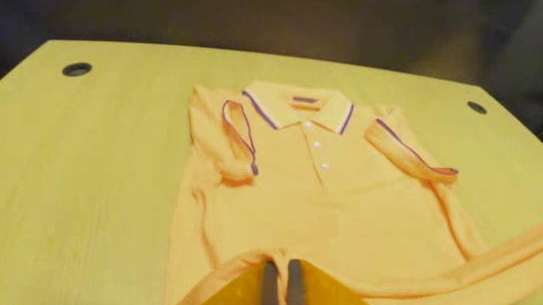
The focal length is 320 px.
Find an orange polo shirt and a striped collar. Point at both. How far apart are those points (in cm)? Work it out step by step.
Orange polo shirt: pixel (318, 183), depth ~ 38.3 cm
Striped collar: pixel (287, 103), depth ~ 53.1 cm
Offset across the image ~ 12.7 cm
Depth offset = 53.1 - 38.3 = 14.8 cm
Total distance = sqrt(offset across the image**2 + depth offset**2) = sqrt(12.7**2 + 14.8**2) = 19.5 cm
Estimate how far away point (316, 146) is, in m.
0.44
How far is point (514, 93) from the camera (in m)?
0.80
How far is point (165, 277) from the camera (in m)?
0.24
